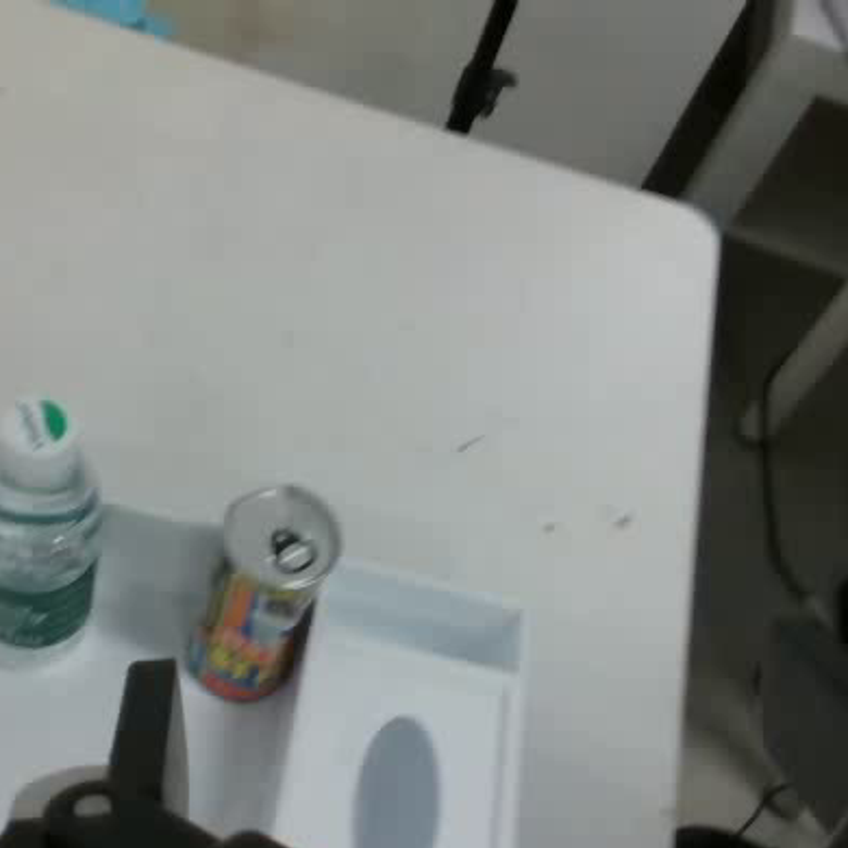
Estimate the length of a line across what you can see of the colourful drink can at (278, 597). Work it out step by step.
Physical size ≈ 4.6 cm
Edge pixels: (216, 581), (313, 607)
Apparent size = √((313 - 216)² + (607 - 581)²) = 100 px
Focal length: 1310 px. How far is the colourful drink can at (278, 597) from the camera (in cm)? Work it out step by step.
Depth = focal length · physical size / apparent size = 1310 · 4.6 / 100 = 60.3 cm
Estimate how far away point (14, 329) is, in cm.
78.2
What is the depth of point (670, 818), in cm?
70.6
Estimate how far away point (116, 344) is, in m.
0.79
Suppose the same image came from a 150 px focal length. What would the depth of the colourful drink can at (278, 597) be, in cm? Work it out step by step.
Depth = focal length · physical size / apparent size = 150 · 4.6 / 100 = 6.9 cm
